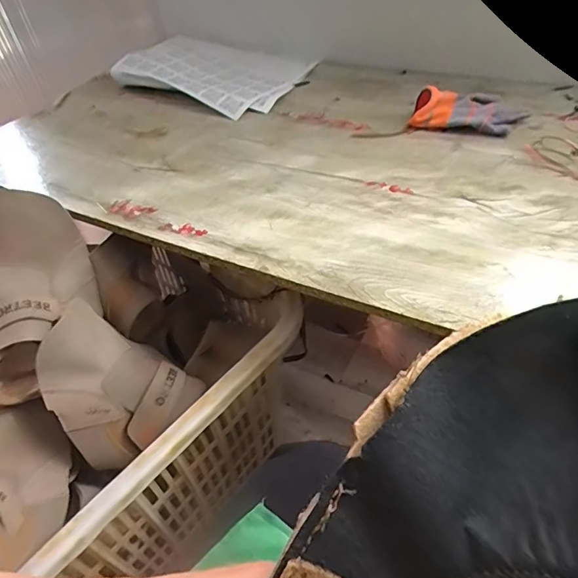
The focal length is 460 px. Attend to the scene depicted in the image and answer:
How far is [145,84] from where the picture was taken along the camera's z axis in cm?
96.2

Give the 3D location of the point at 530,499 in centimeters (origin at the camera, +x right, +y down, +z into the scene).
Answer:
(8.5, 7.4, 16.2)

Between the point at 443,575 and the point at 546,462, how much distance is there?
0.057 m

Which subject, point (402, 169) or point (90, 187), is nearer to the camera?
point (402, 169)

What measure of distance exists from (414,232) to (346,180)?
14.6 centimetres

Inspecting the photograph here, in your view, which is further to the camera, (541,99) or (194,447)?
(541,99)

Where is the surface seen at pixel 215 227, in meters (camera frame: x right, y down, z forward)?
(-0.099, -0.083, 0.618)

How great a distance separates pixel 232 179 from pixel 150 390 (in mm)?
333

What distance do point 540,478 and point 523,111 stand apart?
73.4cm

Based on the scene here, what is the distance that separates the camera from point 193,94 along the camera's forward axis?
2.941 ft

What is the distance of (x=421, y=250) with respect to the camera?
0.554 m

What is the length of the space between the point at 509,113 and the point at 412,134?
6.10 inches

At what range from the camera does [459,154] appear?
0.691m

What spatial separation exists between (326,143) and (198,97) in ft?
1.009

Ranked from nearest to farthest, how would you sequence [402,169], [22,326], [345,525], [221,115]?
[345,525], [22,326], [402,169], [221,115]

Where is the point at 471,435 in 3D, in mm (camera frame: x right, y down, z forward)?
(64, 51, 161)

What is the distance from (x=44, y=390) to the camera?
54.1 cm

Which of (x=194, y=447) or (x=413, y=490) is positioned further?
(x=194, y=447)

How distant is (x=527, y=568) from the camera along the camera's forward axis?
148 millimetres

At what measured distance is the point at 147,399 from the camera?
0.581 metres

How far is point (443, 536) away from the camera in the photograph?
14.5 cm

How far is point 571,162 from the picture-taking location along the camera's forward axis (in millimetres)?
647

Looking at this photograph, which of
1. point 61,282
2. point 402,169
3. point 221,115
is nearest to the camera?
point 61,282
